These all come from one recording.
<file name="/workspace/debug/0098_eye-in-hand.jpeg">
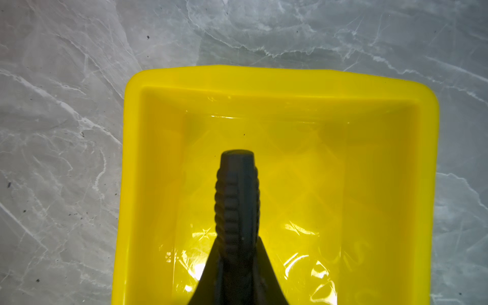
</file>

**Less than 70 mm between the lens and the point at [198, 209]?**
no

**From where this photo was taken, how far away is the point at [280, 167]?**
164 mm

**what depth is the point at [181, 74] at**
101 mm

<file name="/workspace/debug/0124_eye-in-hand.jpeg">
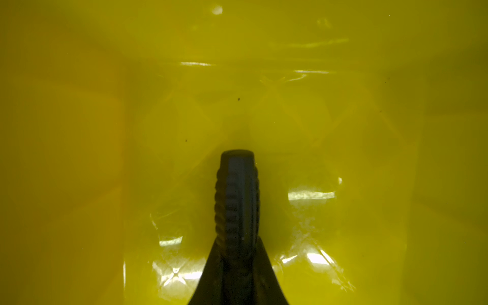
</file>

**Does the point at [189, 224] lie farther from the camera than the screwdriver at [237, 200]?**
yes

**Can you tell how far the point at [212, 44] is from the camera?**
69 mm

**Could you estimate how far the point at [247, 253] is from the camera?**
69 mm

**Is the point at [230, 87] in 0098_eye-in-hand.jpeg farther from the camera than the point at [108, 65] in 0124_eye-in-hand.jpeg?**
yes

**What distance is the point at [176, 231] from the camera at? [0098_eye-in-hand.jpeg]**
168 mm

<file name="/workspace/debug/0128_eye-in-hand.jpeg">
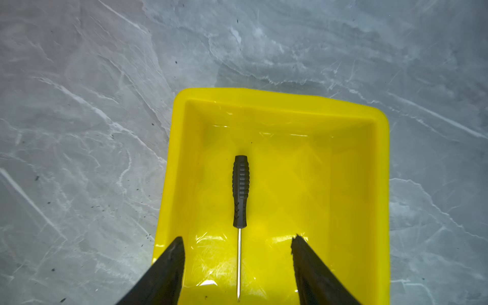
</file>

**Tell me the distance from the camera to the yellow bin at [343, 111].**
142 mm

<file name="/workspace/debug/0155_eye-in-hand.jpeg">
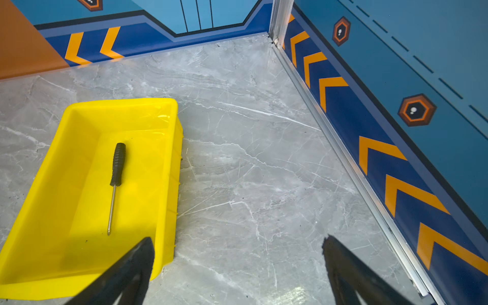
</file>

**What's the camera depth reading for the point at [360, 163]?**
366 mm

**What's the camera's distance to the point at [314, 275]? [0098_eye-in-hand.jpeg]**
162 mm

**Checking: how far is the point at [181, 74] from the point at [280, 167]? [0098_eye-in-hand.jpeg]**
113 mm

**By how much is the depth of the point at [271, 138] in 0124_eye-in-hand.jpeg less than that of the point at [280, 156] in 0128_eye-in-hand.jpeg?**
117 mm

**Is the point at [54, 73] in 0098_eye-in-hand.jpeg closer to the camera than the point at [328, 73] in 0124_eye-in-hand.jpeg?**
no

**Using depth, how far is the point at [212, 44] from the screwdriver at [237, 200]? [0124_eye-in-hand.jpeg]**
60 mm

